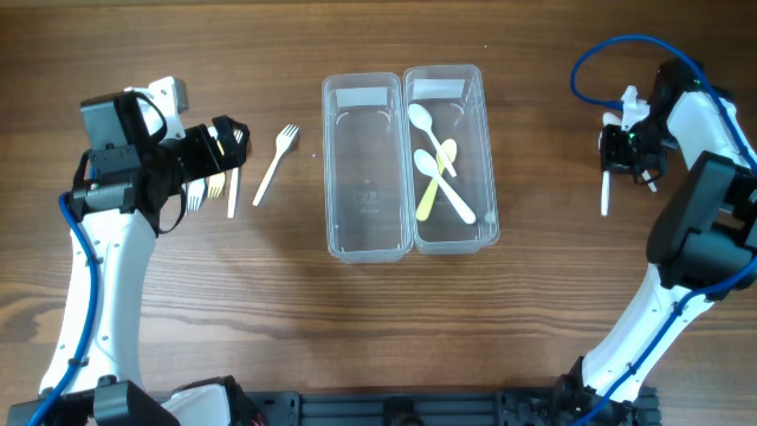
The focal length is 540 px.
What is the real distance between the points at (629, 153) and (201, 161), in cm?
63.6
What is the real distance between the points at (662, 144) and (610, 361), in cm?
33.2
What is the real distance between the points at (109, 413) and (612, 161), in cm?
76.7
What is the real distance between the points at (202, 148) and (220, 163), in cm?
2.9
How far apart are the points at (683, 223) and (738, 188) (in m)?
0.075
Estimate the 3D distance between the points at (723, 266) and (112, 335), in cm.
56.4
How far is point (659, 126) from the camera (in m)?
0.762
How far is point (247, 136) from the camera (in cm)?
75.6
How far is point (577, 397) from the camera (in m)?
0.683
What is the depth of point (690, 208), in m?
0.528
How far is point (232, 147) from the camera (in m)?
0.691
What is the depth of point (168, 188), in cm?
64.3
